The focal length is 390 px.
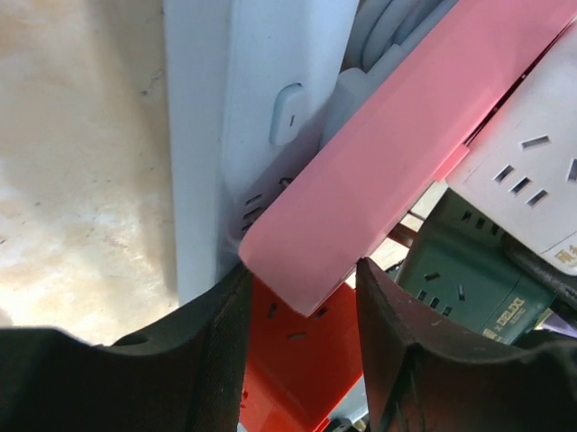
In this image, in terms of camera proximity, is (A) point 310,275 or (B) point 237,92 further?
(A) point 310,275

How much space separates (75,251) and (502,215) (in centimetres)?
15.8

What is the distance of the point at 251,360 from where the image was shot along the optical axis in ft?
0.49

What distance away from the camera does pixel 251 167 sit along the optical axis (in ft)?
0.39

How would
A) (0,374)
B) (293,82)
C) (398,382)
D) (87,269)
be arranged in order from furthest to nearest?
(87,269) > (293,82) > (398,382) > (0,374)

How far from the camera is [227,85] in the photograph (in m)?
0.09

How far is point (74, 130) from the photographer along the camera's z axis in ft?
0.41

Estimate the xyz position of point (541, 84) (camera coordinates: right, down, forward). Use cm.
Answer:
(7.3, -3.8, 10.9)

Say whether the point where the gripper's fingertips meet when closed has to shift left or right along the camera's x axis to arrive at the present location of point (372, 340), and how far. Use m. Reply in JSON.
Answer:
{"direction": "right", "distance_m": 0.018}

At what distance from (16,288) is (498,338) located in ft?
0.63

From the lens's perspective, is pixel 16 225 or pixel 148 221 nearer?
pixel 16 225

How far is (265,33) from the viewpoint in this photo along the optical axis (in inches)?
3.54

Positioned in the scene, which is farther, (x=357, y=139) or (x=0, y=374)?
(x=357, y=139)

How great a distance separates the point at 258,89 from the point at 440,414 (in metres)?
0.08

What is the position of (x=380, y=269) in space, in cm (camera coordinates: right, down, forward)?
(3.1, 1.8, 13.0)

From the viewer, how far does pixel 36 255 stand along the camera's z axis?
0.15 m

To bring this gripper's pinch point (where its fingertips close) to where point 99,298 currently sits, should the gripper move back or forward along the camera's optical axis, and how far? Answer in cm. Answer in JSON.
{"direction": "forward", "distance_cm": 2.9}

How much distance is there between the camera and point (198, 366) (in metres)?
0.07

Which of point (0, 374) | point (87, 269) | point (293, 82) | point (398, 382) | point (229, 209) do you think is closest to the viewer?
point (0, 374)

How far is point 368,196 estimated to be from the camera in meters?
0.12

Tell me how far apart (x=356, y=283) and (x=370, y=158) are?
0.152 ft

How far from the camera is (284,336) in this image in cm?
15.4

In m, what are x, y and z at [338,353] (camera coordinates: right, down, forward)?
(0.019, 0.053, 0.150)

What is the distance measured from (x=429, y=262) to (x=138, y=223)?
12.3cm

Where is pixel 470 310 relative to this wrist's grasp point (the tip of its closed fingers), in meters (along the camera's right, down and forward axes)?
(0.069, 0.020, 0.009)

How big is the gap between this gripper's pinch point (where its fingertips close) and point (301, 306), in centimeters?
2.6

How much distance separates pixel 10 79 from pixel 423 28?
0.420ft
